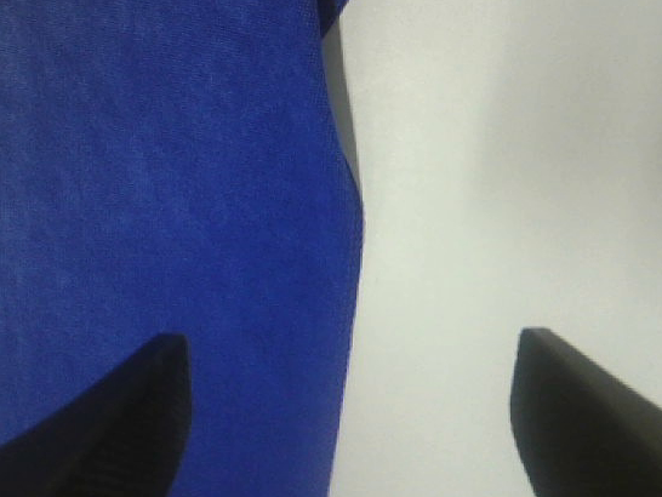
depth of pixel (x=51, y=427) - 8.4 cm
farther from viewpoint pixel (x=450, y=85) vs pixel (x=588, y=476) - pixel (x=450, y=85)
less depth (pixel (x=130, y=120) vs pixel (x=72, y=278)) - pixel (x=130, y=120)
